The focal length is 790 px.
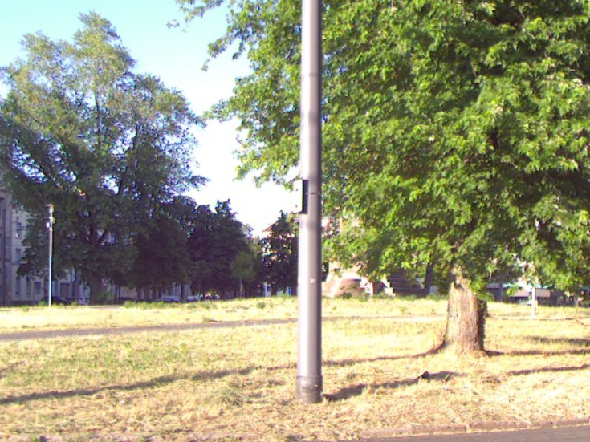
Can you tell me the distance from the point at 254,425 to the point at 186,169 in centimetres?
5983

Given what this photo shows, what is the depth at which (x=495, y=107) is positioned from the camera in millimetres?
10191

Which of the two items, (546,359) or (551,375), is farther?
(546,359)

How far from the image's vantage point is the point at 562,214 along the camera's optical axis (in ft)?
36.0

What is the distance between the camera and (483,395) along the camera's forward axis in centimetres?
970

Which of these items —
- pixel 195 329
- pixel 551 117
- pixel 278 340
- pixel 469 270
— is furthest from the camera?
pixel 195 329

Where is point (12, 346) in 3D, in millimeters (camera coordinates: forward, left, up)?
(13716, 5061, -2153)

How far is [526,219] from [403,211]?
2138 millimetres

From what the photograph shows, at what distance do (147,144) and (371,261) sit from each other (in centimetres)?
5184

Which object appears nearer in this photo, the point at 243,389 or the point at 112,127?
the point at 243,389

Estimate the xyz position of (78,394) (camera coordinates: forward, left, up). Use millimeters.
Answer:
(9185, 2596, -1986)

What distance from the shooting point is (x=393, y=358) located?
1256 cm

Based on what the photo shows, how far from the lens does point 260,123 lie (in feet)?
54.4

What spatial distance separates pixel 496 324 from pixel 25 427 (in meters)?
16.9

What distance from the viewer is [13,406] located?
852cm

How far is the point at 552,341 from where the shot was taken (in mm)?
17357

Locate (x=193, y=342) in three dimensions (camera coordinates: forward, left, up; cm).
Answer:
(1488, 194, -224)

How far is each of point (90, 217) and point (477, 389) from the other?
50.4 meters

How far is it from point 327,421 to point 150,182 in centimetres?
5477

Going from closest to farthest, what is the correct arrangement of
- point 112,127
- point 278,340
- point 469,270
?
1. point 469,270
2. point 278,340
3. point 112,127

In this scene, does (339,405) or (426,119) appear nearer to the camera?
(339,405)

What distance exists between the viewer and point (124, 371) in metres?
11.0

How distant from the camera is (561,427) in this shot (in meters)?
8.73
